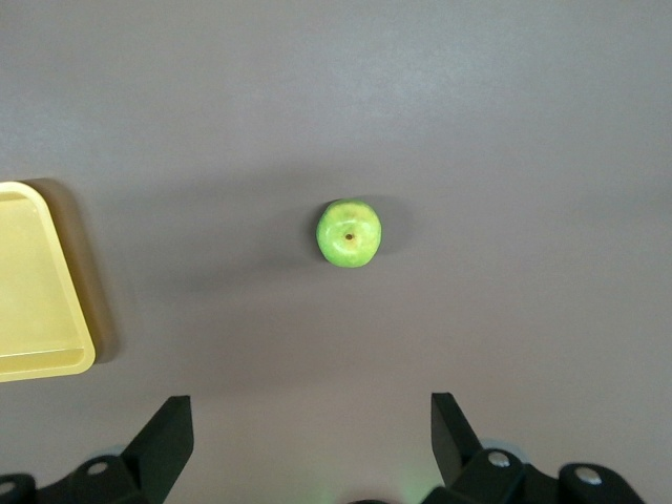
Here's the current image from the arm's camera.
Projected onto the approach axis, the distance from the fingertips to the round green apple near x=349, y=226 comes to 29.9 cm.
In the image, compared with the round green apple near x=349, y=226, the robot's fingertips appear lower.
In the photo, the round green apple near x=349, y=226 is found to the right of the gripper.
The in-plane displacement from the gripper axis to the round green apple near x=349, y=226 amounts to 2.5 cm to the right and 5.6 cm up.
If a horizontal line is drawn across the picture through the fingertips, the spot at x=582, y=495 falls below it.
